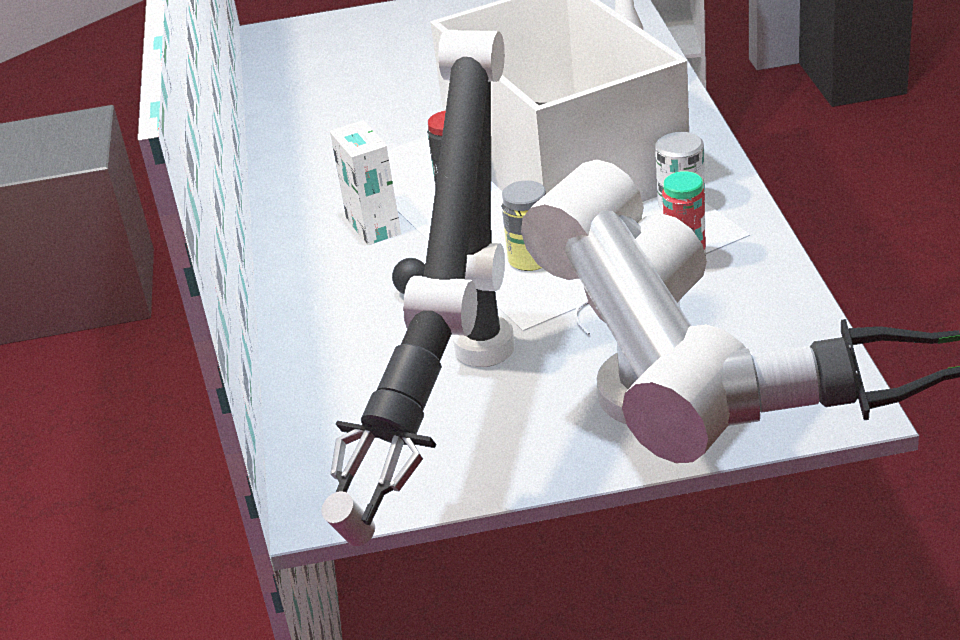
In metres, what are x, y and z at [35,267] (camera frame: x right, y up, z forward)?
(-1.093, 0.129, 3.715)

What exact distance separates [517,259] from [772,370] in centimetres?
67.7

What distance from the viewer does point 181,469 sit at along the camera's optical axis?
336.1 cm

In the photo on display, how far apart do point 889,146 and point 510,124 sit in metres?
2.118

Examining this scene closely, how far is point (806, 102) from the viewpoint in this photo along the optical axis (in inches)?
172.92

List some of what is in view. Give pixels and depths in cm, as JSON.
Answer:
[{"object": "cylinder", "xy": [347, 518], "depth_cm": 162.5}]

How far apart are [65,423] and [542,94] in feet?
5.027

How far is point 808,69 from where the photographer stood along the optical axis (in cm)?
450.1

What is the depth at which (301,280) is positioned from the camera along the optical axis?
2325mm

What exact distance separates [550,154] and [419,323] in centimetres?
61.1

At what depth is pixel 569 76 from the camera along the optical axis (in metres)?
2.671

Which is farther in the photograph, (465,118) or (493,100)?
(493,100)

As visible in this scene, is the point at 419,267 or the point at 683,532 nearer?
the point at 419,267

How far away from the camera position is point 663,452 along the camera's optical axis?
5.522 feet

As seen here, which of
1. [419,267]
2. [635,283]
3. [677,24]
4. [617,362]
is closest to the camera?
[635,283]

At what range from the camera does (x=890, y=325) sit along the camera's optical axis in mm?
3506

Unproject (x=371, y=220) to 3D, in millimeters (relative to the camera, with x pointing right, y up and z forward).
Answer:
(-170, 156, 2362)

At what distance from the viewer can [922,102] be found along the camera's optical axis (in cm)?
432.0
